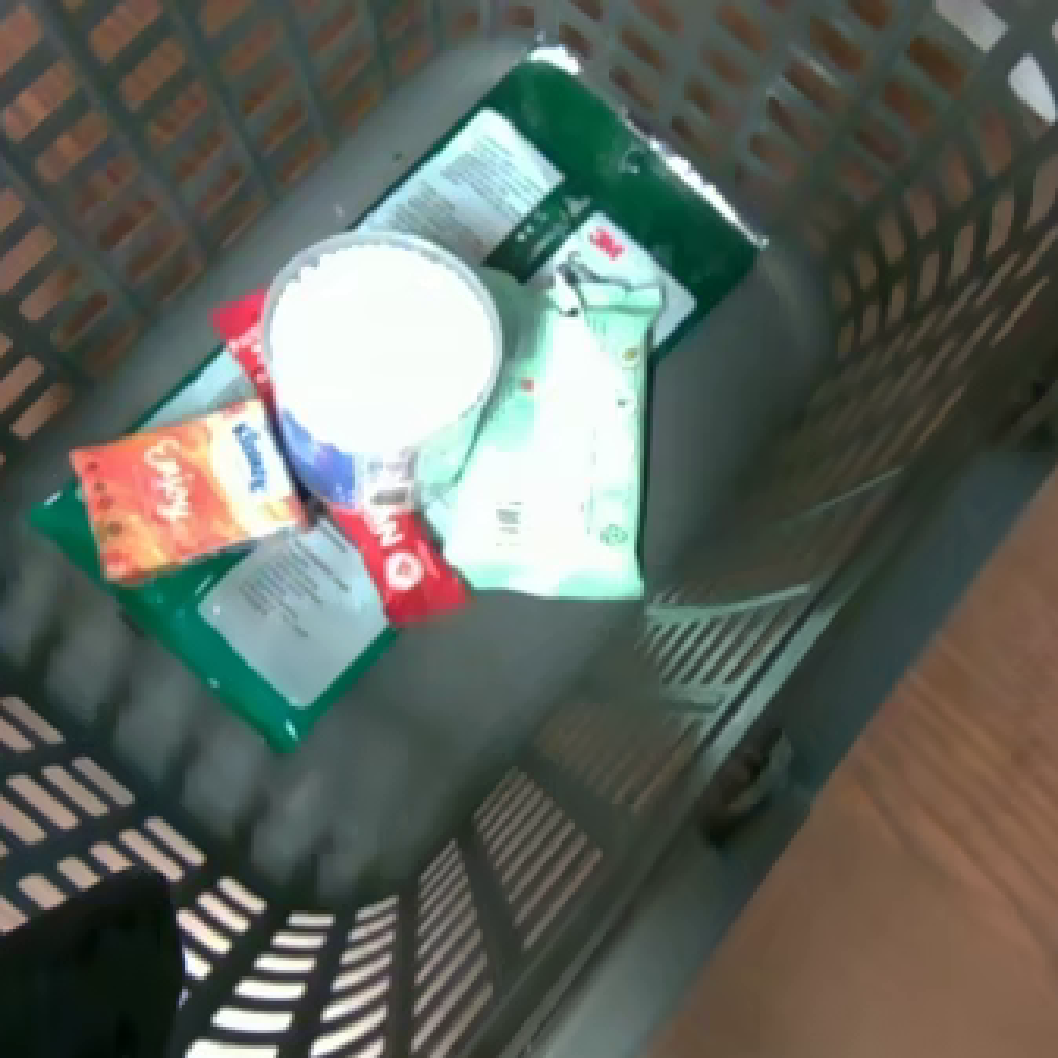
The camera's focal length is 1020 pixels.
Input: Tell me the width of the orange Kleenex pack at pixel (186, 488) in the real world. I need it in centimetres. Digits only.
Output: 5
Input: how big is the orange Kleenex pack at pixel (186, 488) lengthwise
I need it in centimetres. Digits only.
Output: 7
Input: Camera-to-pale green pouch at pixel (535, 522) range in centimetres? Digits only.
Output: 42
